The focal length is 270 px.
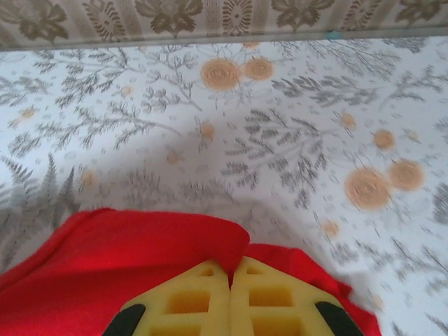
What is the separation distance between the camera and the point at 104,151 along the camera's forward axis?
10.01 inches

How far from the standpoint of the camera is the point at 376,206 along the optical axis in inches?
9.52

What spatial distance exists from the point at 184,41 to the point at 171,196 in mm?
177

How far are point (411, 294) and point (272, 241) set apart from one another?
11.9cm

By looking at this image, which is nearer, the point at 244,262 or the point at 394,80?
the point at 244,262

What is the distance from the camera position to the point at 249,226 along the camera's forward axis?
9.27 inches

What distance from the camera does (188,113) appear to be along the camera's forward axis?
0.268 metres

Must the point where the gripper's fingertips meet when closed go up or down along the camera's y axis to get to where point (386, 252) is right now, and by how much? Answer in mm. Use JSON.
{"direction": "down", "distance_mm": 37}

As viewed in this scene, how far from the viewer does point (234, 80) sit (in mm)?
281

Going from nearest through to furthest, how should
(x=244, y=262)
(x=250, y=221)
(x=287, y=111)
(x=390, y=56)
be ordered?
(x=244, y=262) < (x=250, y=221) < (x=287, y=111) < (x=390, y=56)

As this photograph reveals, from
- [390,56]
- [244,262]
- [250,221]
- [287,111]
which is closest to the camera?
[244,262]

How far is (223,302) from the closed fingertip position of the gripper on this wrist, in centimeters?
2.9

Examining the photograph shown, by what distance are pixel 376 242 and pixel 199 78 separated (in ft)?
0.742

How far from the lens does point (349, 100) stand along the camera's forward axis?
0.276 metres

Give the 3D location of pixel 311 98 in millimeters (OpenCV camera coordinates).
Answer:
(87, -70, 276)

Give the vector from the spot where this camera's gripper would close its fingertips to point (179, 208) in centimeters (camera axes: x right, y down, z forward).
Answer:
(-4.2, 0.0, 14.6)

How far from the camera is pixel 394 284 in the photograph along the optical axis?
0.222 meters

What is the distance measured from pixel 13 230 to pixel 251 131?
8.88 inches

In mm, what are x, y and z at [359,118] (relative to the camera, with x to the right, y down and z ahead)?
(132, -49, 270)

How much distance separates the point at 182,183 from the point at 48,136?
13.8 centimetres

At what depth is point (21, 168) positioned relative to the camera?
24.7 centimetres

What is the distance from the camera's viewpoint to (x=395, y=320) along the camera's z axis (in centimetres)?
21.3

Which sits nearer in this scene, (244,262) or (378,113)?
(244,262)

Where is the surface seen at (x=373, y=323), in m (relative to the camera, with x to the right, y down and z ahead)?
(0.110, 0.116, 0.202)

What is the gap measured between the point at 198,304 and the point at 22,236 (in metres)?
0.228

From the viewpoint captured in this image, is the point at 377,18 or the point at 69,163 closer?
the point at 69,163

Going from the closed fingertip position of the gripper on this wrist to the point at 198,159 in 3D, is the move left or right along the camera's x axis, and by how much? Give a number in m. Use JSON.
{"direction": "left", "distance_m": 0.027}
